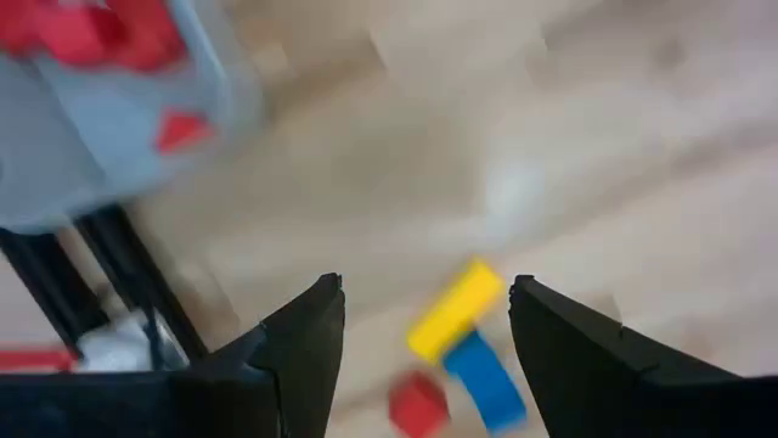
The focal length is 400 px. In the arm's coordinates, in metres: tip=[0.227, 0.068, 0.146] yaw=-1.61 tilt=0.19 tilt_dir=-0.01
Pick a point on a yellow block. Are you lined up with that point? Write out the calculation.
Yellow block: pixel (471, 296)
Going straight down, the gripper lands at: (409, 213)
Error right in the picture ≈ 0.040 m
Error up in the picture ≈ -0.053 m
Picture right, in the arm's axes = (cos(yaw), sin(yaw)) = (cos(-1.61), sin(-1.61)) = (-0.039, -0.999)
Picture up, in the arm's axes = (-sin(yaw), cos(yaw)) = (0.999, -0.039)
Move = error right * picture right + error up * picture up = 0.040 * (-0.039, -0.999) + (-0.053) * (0.999, -0.039) = (-0.055, -0.038) m
New position = tip + move = (0.227, 0.068) + (-0.055, -0.038) = (0.172, 0.030) m
Length of the move = sqrt((-0.055)^2 + (-0.038)^2) = 0.067 m
Lined up (within 0.02 m)? 0.067 >= 0.02, so no
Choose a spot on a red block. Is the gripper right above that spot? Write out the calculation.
Red block: pixel (417, 397)
Going straight down, the gripper lands at: (409, 213)
Error right in the picture ≈ 0.005 m
Error up in the picture ≈ -0.119 m
Picture right, in the arm's axes = (cos(yaw), sin(yaw)) = (cos(-1.61), sin(-1.61)) = (-0.039, -0.999)
Picture up, in the arm's axes = (-sin(yaw), cos(yaw)) = (0.999, -0.039)
Move = error right * picture right + error up * picture up = 0.005 * (-0.039, -0.999) + (-0.119) * (0.999, -0.039) = (-0.119, 0.000) m
New position = tip + move = (0.227, 0.068) + (-0.119, 0.000) = (0.108, 0.068) m
Length of the move = sqrt((-0.119)^2 + 0.000^2) = 0.119 m
Lined up (within 0.02 m)? 0.119 >= 0.02, so no
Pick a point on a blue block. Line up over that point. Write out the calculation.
Blue block: pixel (471, 363)
Going straight down, the gripper lands at: (409, 213)
Error right in the picture ≈ 0.041 m
Error up in the picture ≈ -0.097 m
Picture right, in the arm's axes = (cos(yaw), sin(yaw)) = (cos(-1.61), sin(-1.61)) = (-0.039, -0.999)
Picture up, in the arm's axes = (-sin(yaw), cos(yaw)) = (0.999, -0.039)
Move = error right * picture right + error up * picture up = 0.041 * (-0.039, -0.999) + (-0.097) * (0.999, -0.039) = (-0.099, -0.037) m
New position = tip + move = (0.227, 0.068) + (-0.099, -0.037) = (0.128, 0.031) m
Length of the move = sqrt((-0.099)^2 + (-0.037)^2) = 0.106 m
Lined up to begin with (within 0.02 m)? 0.106 >= 0.02, so no
